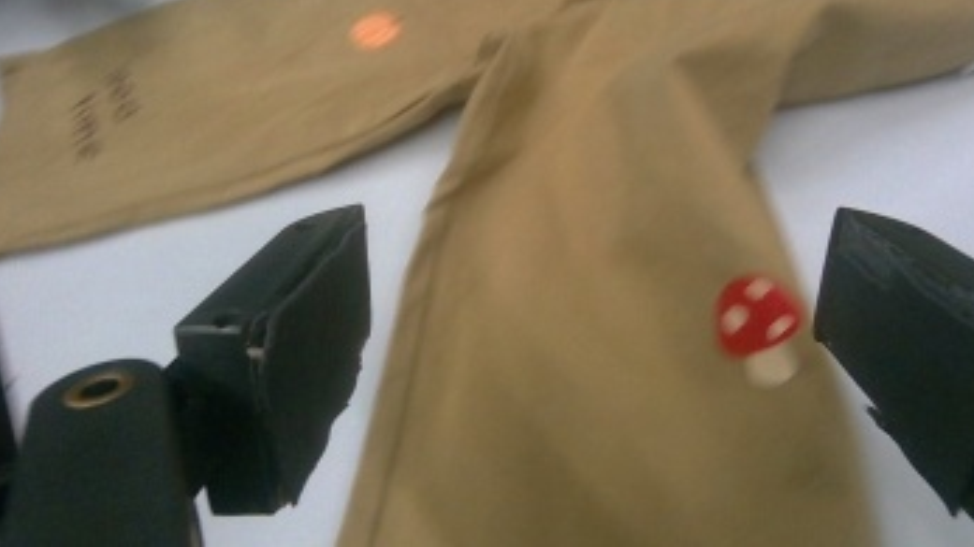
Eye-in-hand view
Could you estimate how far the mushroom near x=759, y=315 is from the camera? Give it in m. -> 0.154m.
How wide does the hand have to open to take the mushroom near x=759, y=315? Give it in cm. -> 2.0cm.
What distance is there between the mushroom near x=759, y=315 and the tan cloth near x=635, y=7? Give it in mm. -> 157mm.
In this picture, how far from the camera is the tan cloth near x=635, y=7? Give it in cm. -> 26.1cm.
